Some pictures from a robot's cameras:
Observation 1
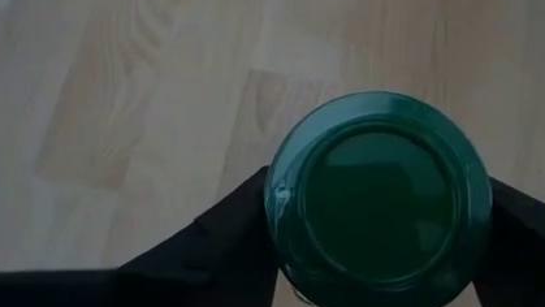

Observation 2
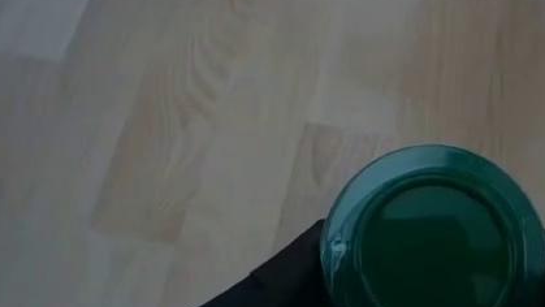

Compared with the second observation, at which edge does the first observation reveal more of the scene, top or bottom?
Bottom.

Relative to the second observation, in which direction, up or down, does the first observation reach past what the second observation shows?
Down.

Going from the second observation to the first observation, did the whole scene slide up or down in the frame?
Up.

